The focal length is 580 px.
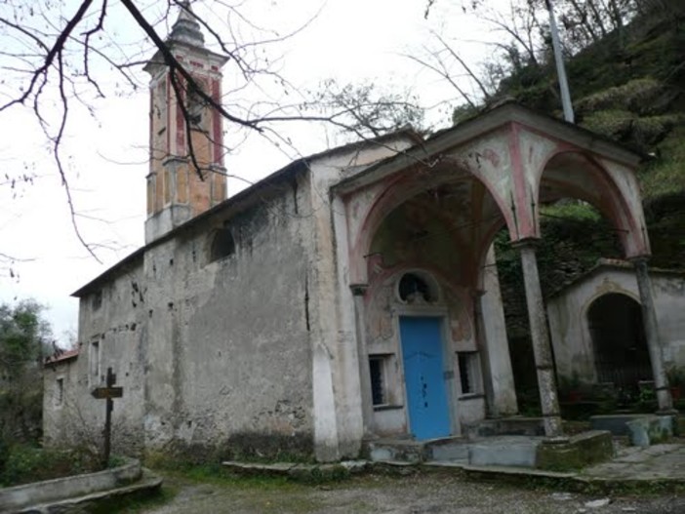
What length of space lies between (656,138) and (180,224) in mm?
14857

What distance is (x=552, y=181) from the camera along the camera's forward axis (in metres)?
10.4

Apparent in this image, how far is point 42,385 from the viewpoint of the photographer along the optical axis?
22.9 m

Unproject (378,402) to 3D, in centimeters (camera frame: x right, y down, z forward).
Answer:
(65, 267, 1064)

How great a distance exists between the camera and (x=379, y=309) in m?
10.9

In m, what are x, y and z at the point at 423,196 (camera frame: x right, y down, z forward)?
(1.62, -1.21, 11.55)

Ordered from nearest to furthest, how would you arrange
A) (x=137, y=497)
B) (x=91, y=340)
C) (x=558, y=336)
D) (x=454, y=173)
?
(x=137, y=497), (x=454, y=173), (x=558, y=336), (x=91, y=340)

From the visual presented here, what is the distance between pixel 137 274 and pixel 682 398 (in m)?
13.8

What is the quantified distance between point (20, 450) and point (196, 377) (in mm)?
4442

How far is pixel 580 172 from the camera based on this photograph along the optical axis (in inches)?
402

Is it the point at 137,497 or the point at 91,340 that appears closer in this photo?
the point at 137,497

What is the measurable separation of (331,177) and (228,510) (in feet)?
19.0

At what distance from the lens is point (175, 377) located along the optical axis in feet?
44.6

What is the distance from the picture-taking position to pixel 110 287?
1805cm

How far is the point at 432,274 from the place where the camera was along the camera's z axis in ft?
38.9

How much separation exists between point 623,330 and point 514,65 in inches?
641

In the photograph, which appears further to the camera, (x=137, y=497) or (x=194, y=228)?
(x=194, y=228)

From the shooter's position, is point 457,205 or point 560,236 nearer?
point 457,205

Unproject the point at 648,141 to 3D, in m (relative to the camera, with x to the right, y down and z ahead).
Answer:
(9.74, -3.67, 18.47)

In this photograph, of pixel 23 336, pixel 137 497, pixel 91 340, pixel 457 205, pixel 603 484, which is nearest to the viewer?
pixel 603 484

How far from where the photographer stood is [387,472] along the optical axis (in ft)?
28.8

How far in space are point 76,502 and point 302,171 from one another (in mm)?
6182

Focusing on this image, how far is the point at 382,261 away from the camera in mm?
11062
